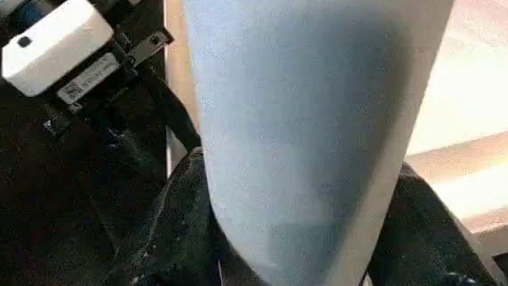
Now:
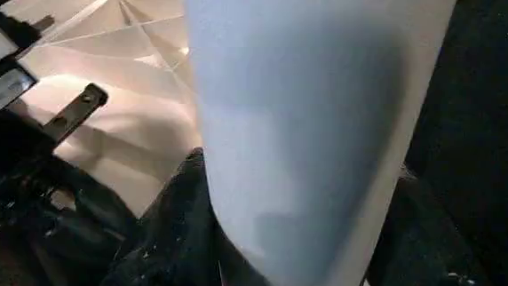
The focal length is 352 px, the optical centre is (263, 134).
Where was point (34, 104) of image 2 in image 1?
hidden
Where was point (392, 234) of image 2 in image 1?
on the gripper
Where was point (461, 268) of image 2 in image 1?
on the gripper
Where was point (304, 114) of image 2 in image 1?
moved
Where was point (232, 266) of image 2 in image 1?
on the gripper
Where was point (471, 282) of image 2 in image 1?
on the gripper
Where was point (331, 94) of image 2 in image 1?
moved
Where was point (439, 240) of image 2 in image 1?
on the gripper
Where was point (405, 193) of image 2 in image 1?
on the gripper
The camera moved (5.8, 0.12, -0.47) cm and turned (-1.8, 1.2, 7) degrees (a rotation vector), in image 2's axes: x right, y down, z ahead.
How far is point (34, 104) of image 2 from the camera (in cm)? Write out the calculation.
In image 1: hidden, so can't triangulate
Estimated depth ≈ 33.1 cm
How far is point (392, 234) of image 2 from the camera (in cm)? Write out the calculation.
In image 1: it moves with the camera, so can't triangulate
Estimated depth ≈ 7.4 cm
